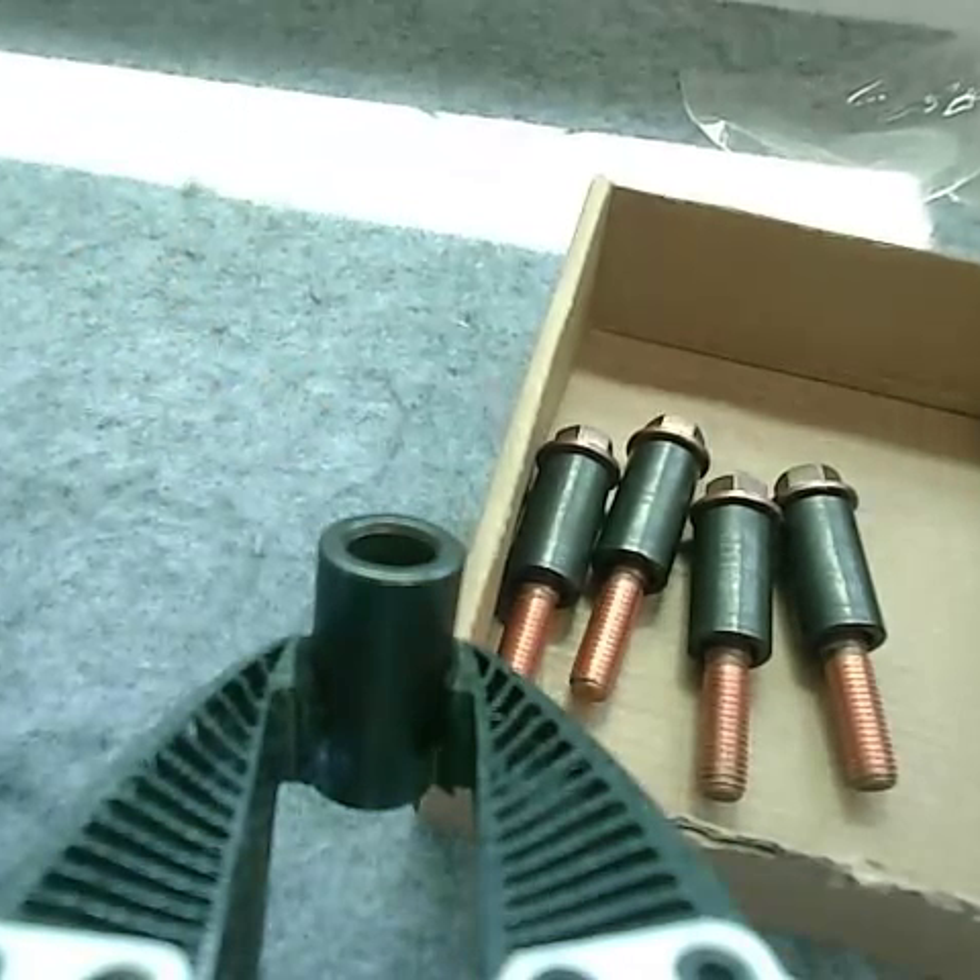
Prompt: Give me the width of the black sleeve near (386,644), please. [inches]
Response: 0.7 inches

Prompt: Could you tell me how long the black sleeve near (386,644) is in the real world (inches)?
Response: 1.5 inches

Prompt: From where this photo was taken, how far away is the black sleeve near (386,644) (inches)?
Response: 4.4 inches

